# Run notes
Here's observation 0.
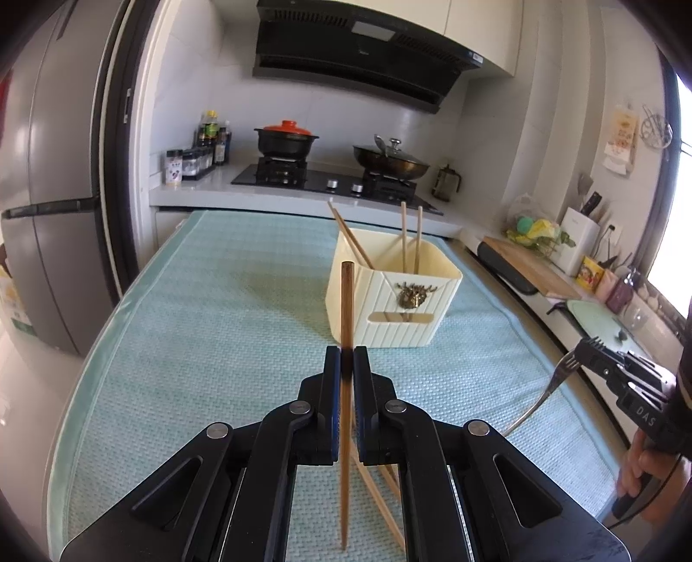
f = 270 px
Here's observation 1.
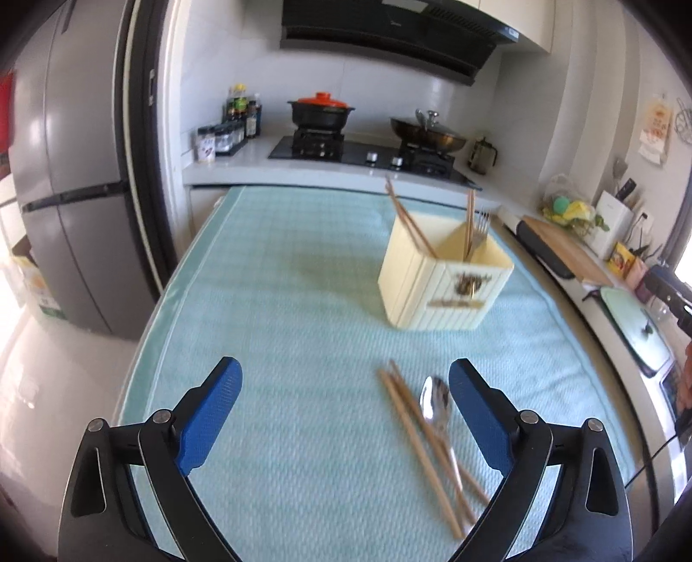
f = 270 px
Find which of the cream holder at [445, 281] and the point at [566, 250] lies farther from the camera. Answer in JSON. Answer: {"estimate": "point at [566, 250]"}
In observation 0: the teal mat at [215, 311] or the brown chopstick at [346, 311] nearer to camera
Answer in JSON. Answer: {"estimate": "brown chopstick"}
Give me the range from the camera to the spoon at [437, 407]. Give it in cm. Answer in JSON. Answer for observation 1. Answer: {"estimate_cm": 27.6}
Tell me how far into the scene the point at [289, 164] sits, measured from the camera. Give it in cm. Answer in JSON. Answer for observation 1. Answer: {"estimate_cm": 70.0}
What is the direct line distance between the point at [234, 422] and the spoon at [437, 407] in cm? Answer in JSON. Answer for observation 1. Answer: {"estimate_cm": 22.7}
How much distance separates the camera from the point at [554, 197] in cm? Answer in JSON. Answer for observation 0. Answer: {"estimate_cm": 80.3}
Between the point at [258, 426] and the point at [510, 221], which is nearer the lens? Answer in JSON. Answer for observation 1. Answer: {"estimate": "point at [258, 426]"}
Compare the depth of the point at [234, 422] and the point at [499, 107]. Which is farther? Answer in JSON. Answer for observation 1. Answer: {"estimate": "point at [499, 107]"}
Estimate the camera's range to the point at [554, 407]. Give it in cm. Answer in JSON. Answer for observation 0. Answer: {"estimate_cm": 30.8}
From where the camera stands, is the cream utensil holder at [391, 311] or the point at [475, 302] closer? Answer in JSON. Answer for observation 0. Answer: {"estimate": "cream utensil holder at [391, 311]"}
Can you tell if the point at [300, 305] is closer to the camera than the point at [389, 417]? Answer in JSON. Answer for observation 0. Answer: {"estimate": false}
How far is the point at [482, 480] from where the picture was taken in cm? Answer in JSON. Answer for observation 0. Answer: {"estimate_cm": 4.3}
